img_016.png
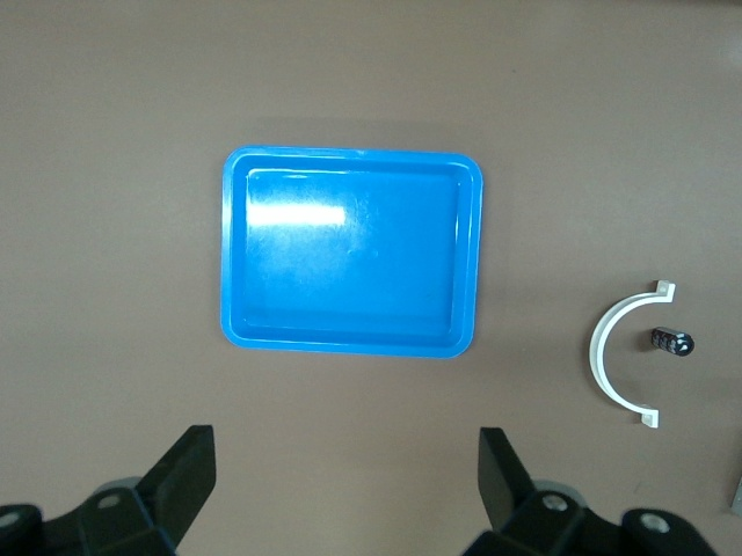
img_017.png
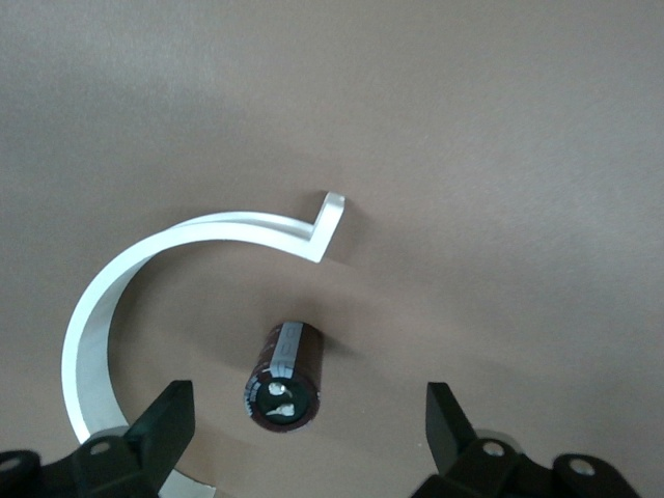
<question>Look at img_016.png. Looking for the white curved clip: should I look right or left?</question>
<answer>Right.</answer>
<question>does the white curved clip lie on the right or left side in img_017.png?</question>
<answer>Left.</answer>
